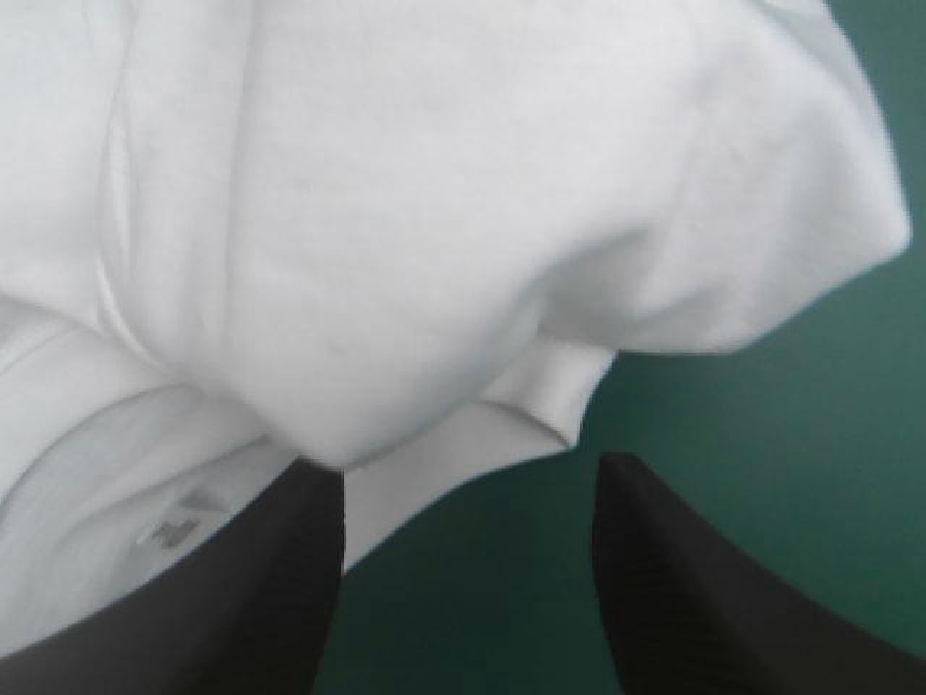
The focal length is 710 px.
You point straight at the rounded sleeve located at 724,203 after moving 39 millimetres right and 50 millimetres up.
For the tool tip to get to the small label located at 174,529, move it 63 millimetres left, 25 millimetres down and 25 millimetres forward.
From where the picture was taken, the rounded sleeve located at 724,203 is about 112 millimetres away.
